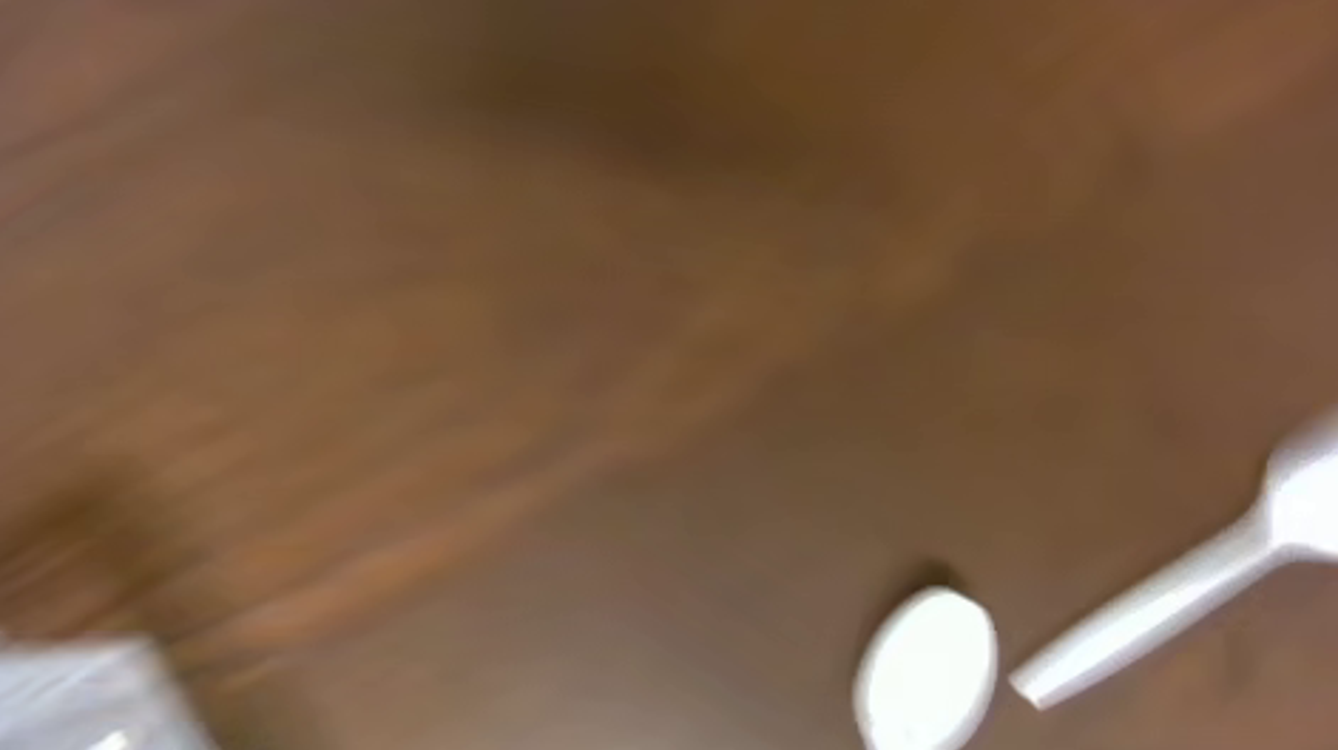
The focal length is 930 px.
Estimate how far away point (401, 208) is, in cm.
34.7
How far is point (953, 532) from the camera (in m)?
0.330
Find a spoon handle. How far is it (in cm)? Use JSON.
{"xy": [1220, 566], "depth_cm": 32.3}
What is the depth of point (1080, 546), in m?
0.327
